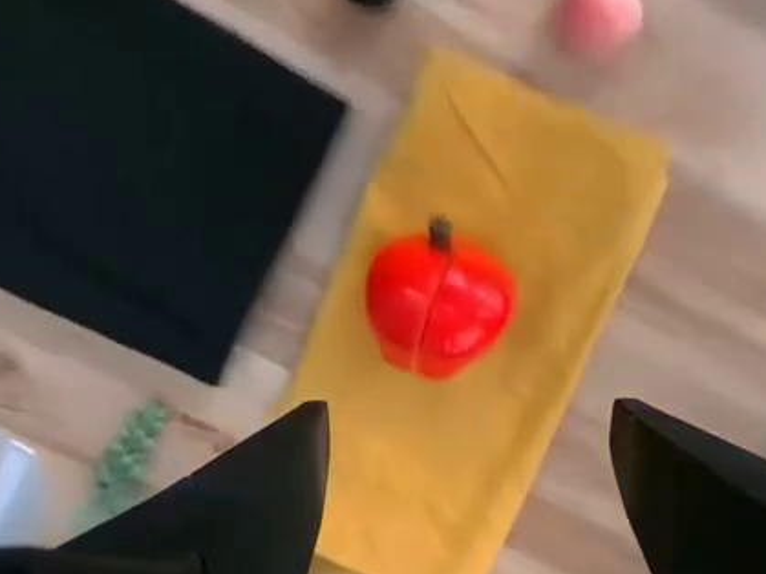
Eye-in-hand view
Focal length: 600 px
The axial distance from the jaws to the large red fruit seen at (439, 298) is 115 millimetres.
